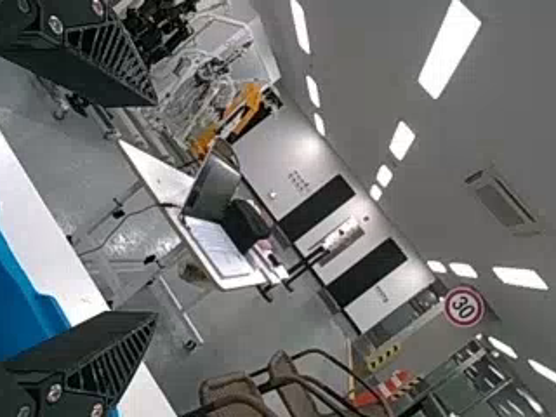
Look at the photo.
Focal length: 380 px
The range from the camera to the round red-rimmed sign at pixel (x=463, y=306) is 4.4 meters.
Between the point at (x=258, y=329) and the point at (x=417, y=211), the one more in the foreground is the point at (x=258, y=329).
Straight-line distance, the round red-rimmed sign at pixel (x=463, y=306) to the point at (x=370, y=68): 3.1 meters.
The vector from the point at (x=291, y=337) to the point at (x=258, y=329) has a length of 1.0 meters.
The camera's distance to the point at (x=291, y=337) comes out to 4.6 meters.
